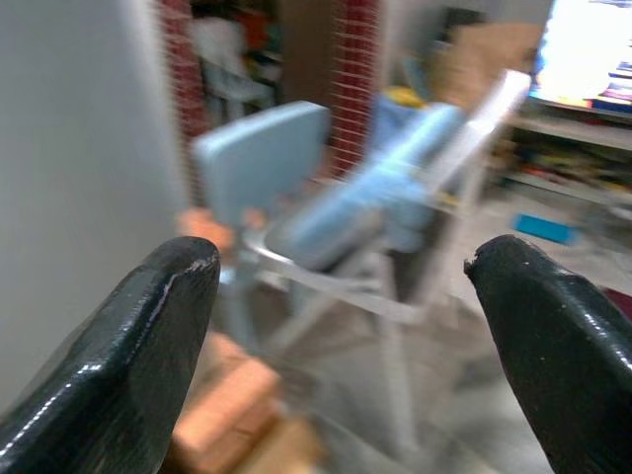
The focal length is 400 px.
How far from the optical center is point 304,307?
1189 millimetres

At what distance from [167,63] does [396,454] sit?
1.041m

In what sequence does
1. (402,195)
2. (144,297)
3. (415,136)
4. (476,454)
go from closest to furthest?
(144,297) → (402,195) → (415,136) → (476,454)

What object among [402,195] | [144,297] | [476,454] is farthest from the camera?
[476,454]

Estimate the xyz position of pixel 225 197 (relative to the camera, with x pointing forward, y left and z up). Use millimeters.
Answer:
(784, 178, 70)

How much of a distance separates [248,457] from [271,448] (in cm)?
5.0

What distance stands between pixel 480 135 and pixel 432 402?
699mm

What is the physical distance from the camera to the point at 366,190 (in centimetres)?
59.2

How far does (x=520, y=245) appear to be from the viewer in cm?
9.3

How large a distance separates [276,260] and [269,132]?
26.4 cm

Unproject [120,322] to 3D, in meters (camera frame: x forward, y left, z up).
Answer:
(0.063, 0.031, -0.014)

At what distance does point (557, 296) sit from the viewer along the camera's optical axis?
0.071m

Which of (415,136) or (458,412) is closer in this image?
(415,136)

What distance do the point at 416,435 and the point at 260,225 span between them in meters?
0.594

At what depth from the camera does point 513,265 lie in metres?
0.086

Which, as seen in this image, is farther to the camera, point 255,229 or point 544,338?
point 255,229

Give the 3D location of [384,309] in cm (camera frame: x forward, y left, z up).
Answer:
(70.8, -12.2, -13.7)

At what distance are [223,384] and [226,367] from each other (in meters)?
0.038

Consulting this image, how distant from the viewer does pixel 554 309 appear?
0.070 m

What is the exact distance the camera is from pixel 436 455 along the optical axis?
0.862 m

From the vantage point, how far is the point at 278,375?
1.030 m

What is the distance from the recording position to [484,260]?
9.8cm

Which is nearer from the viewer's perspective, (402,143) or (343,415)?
(402,143)
